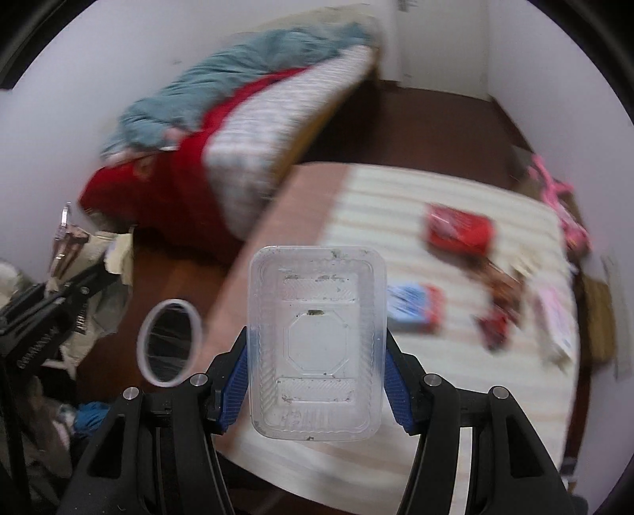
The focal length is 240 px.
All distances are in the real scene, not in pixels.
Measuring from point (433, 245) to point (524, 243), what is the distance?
7.32 inches

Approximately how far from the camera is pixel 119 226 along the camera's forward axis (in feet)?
4.299

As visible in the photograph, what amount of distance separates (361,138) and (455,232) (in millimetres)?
1248

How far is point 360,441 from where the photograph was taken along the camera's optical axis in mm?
226

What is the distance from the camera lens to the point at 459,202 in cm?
37.1

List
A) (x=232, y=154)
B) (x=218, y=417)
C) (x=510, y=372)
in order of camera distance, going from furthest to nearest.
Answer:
(x=232, y=154)
(x=510, y=372)
(x=218, y=417)

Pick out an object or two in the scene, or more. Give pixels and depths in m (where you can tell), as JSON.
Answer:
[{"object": "milk carton", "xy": [416, 309], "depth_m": 0.266}, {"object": "clear plastic tray", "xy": [317, 341]}, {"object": "red can", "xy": [460, 230], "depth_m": 0.285}, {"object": "pink toy", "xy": [555, 190]}, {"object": "striped table", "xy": [377, 198], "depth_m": 0.411}, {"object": "pink box", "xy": [555, 317]}]

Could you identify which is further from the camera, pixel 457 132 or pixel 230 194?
pixel 457 132

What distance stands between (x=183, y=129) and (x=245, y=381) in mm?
825

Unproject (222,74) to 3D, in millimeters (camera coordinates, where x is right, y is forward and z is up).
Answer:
(-451, 843, 948)

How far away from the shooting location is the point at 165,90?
837 mm

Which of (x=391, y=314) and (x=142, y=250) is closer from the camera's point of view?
(x=391, y=314)

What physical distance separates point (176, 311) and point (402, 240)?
617 mm

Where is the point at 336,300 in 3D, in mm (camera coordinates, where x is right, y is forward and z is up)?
(12, 134, -17)

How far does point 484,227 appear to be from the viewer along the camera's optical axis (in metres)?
0.272

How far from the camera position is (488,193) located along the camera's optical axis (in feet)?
1.206

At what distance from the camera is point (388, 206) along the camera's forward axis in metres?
0.397

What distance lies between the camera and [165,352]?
631 millimetres
